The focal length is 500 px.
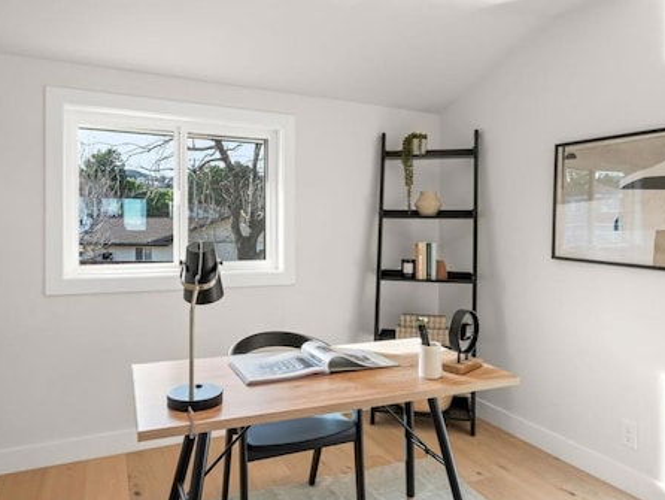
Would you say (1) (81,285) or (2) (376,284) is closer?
(1) (81,285)

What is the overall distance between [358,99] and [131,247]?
1.65 m

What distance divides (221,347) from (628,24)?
8.65ft

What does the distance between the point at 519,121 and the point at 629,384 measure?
1.49 meters

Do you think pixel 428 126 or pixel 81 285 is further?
pixel 428 126

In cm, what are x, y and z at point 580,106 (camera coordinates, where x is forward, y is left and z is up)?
(254, -126, 73)

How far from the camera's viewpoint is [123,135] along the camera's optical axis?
109 inches

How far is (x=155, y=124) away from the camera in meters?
2.81

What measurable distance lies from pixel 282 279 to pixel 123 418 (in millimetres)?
1140

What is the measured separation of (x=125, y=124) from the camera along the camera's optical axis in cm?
275

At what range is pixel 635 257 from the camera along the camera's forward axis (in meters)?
2.31

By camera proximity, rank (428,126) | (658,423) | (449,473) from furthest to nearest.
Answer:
(428,126) > (658,423) > (449,473)

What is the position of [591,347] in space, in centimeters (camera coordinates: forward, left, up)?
(256, -129, -48)

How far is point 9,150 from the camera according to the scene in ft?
7.84

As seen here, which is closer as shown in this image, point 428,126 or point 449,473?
point 449,473

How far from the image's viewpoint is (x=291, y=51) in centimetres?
261

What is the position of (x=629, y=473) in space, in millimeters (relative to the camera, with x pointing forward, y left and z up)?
(2379, -1364, -1022)

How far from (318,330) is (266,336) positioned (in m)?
0.97

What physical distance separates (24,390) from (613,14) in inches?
133

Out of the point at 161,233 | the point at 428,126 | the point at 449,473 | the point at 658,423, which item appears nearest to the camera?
the point at 449,473

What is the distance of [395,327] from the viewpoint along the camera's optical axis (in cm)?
346

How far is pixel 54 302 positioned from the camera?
99.8 inches

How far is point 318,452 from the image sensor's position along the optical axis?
2.31 metres
